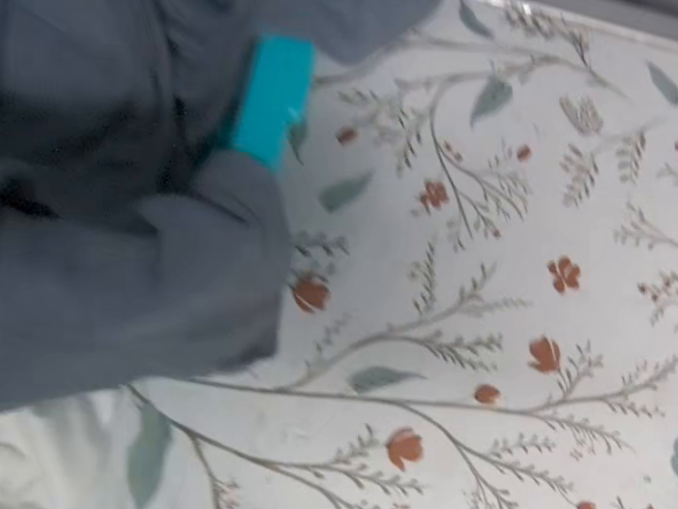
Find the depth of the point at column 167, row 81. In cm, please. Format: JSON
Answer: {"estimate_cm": 27.7}
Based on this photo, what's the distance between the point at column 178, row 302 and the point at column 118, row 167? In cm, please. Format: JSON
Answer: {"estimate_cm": 11.7}
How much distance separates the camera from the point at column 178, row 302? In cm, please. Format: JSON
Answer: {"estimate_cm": 17.1}
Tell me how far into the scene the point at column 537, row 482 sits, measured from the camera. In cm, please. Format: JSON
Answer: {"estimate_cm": 25.2}
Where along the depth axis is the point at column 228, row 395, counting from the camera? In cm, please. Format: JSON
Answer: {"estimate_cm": 26.5}
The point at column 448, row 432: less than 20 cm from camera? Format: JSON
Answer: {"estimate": false}
